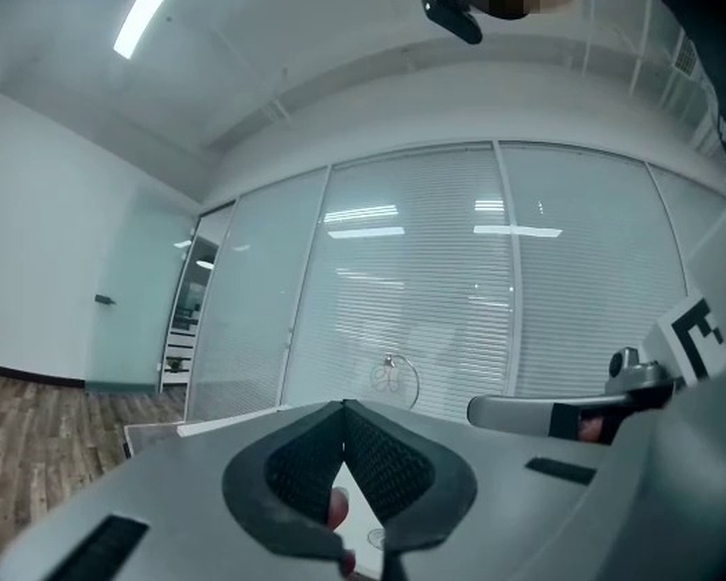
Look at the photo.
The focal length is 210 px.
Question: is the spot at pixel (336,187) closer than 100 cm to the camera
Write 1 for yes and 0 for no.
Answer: 0

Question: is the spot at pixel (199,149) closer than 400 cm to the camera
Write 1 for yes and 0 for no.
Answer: 1

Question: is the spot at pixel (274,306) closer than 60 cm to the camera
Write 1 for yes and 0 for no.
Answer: 0

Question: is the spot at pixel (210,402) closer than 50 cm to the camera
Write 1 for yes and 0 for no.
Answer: 0

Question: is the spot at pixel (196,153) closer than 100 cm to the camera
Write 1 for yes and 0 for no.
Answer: 0

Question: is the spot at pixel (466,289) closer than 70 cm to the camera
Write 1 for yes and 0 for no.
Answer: 0

